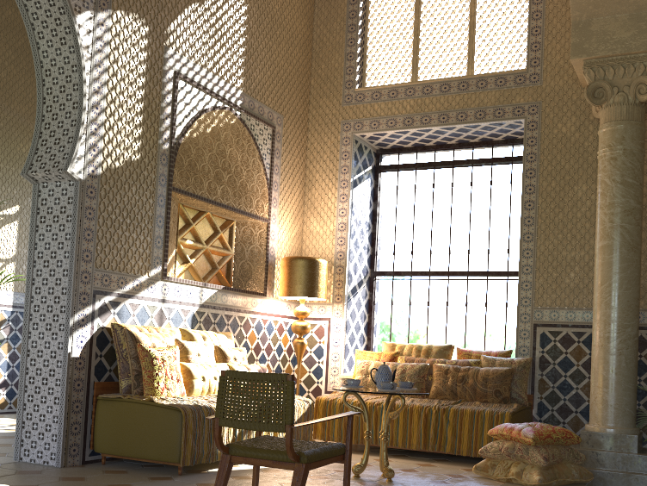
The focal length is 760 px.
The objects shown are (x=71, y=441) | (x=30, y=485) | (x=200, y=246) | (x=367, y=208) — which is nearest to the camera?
(x=30, y=485)

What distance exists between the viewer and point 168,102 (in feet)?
32.4

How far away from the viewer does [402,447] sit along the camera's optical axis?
10.1 metres

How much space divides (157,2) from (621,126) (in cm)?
605

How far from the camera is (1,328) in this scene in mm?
13568

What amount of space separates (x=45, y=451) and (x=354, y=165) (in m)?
6.76

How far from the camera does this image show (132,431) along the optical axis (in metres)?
8.12

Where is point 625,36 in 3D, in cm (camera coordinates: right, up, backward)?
(384, 261, -986)

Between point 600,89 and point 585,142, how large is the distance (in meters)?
1.10

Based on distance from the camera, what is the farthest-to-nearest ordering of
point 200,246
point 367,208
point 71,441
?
1. point 367,208
2. point 200,246
3. point 71,441

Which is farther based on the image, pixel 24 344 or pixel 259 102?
pixel 259 102

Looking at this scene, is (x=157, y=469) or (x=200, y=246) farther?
(x=200, y=246)

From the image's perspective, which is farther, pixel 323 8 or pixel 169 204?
pixel 323 8

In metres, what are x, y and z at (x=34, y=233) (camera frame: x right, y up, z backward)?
(-3.21, 0.09, -8.66)

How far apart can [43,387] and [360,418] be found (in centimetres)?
426

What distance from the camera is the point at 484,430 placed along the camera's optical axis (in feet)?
31.6

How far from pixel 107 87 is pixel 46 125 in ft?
2.60

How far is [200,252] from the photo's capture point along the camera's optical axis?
10799mm

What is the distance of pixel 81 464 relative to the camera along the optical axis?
8.31 meters

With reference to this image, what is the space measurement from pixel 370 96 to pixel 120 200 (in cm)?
515

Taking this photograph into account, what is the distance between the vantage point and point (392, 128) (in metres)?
12.4

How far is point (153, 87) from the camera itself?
9.65 m

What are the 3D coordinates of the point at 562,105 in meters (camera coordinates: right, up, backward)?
(3.47, 1.99, -11.21)
